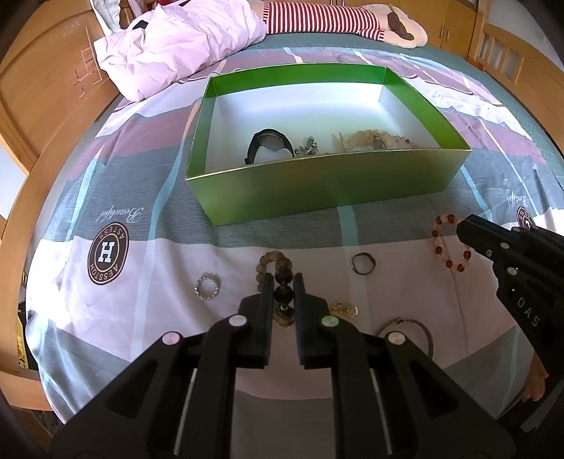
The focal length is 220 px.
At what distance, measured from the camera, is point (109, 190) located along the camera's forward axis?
0.817 ft

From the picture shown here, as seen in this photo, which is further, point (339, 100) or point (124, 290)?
point (339, 100)

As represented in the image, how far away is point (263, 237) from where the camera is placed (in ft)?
0.655

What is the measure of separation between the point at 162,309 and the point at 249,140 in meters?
0.223

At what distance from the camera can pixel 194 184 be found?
15.1 cm

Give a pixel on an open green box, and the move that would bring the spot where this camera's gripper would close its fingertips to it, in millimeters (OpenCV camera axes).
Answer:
(318, 188), offset (31, -66, 48)

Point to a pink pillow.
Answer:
(176, 46)

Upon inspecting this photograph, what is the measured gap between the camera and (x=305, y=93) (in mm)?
288

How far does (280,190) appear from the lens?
0.571ft

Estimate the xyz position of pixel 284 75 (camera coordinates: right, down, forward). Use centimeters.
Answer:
(0.3, -21.4, 25.9)

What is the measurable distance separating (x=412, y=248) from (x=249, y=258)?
0.156 meters

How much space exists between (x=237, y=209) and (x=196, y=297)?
86mm

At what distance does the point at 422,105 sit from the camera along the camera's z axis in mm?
208

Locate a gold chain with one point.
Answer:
(343, 310)

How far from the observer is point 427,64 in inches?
18.24

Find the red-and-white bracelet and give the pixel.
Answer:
[438, 247]

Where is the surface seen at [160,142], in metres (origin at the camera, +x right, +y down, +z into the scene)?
(-0.193, -0.131, 0.290)

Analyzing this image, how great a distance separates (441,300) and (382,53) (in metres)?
0.718

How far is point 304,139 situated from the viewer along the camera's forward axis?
26.2 cm

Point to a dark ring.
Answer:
[364,263]

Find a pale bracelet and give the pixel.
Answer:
(366,139)

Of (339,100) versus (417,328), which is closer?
(417,328)

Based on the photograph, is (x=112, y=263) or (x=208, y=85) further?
(x=208, y=85)
